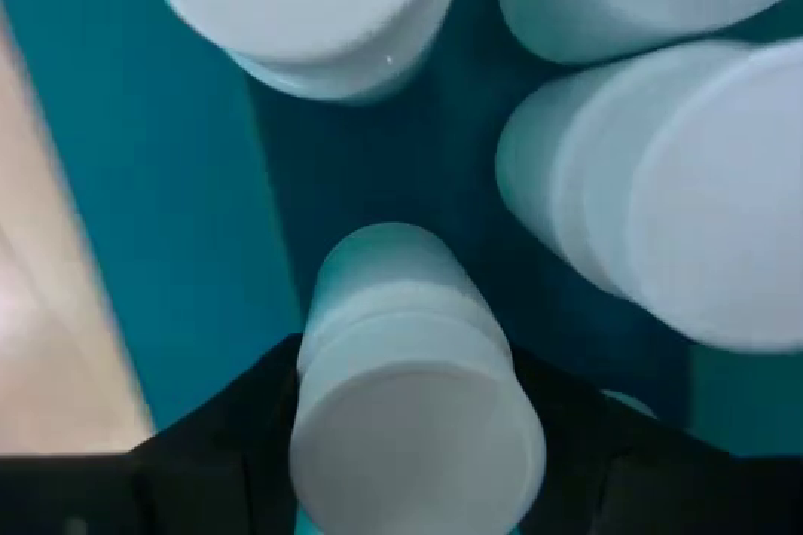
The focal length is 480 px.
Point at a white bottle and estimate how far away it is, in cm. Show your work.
Pixel: (418, 448)
Opposite edges: (302, 378), (515, 378)
Span in pixels = 515 - 302 = 213 px
Actual span: about 3.1 cm
Depth = focal length * actual span / span in pixels = 480 * 3.1 / 213 = 7.0 cm
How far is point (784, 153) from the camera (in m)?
0.051
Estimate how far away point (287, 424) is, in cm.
7.6
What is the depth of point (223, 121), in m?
0.125
